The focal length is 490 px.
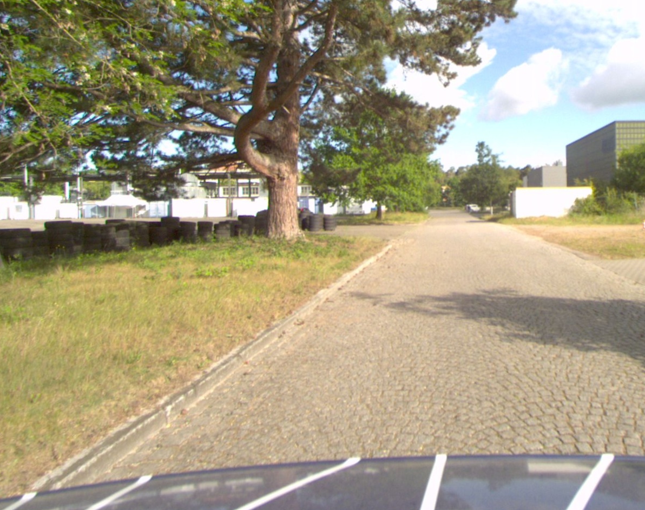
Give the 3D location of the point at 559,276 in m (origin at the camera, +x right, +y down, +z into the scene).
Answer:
(5.26, 0.52, 10.08)

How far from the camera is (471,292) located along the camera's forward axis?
350 inches

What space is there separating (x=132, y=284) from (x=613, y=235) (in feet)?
63.9

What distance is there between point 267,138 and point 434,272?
7.12 metres

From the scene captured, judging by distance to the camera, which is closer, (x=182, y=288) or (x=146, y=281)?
(x=182, y=288)

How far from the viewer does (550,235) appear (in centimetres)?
2171

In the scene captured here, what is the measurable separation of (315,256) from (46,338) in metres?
8.02

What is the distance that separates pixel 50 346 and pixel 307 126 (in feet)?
57.7

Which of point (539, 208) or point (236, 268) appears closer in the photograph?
point (236, 268)

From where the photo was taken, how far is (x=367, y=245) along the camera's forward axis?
1701 centimetres

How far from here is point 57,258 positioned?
13.7 metres

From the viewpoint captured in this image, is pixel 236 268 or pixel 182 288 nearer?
pixel 182 288

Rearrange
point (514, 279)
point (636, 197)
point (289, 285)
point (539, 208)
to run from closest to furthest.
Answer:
1. point (289, 285)
2. point (514, 279)
3. point (636, 197)
4. point (539, 208)

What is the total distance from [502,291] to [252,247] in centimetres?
893

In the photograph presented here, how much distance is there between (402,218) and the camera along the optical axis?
136ft

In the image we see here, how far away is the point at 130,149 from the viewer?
15053 millimetres

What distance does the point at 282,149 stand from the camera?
15797mm

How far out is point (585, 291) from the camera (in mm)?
8302

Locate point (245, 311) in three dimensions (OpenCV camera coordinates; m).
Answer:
(-0.94, 0.75, 7.34)

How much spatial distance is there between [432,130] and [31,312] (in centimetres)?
1573

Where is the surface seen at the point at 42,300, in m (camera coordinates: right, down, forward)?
(-3.70, 0.58, 8.13)

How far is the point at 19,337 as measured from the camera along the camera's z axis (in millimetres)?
6530

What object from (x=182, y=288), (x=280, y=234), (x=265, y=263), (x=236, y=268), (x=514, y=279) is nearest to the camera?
(x=182, y=288)
